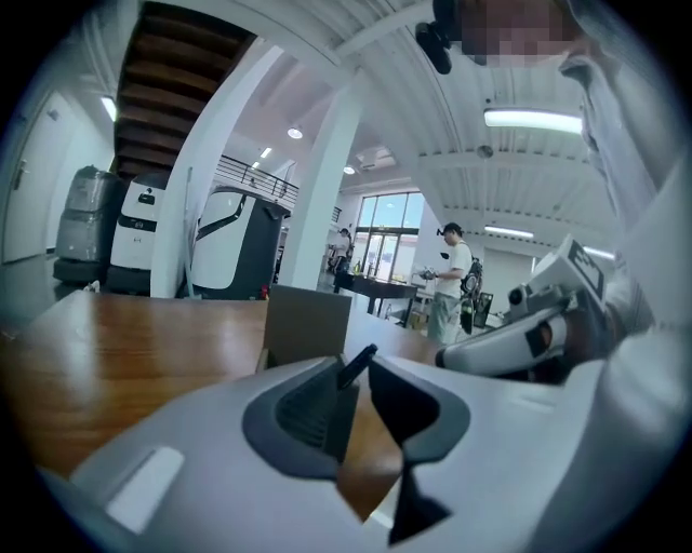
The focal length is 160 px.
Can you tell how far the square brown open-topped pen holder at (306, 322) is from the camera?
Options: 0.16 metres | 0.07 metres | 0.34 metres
0.16 metres
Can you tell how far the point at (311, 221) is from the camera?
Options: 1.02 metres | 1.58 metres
1.02 metres
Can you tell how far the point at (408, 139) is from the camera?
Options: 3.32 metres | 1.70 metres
1.70 metres
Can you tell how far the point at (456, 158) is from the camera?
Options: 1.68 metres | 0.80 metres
1.68 metres
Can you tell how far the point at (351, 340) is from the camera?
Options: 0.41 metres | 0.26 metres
0.41 metres
